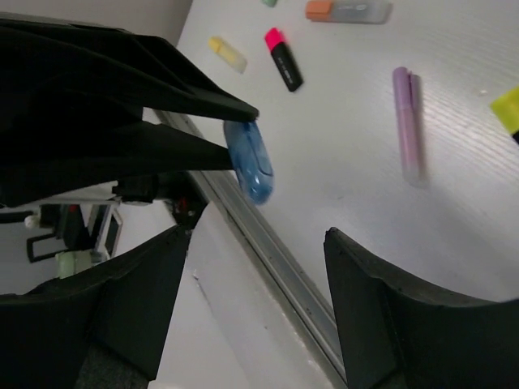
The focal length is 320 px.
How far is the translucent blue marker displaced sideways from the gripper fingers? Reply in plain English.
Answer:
Lining my fingers up with the translucent blue marker takes a sideways move of 0.4 cm to the left.
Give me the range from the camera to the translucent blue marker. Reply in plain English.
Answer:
The camera is separated from the translucent blue marker by 16.9 cm.
